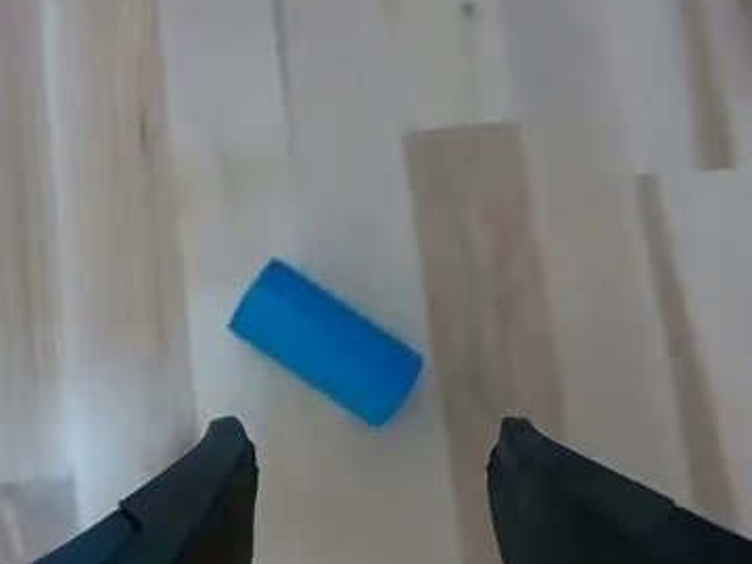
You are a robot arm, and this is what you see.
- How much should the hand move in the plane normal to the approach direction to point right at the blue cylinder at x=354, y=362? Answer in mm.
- 5 millimeters to the right and 26 millimeters down
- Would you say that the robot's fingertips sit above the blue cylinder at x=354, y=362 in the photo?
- No
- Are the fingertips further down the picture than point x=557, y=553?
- No
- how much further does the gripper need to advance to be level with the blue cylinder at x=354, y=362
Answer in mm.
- About 106 millimeters
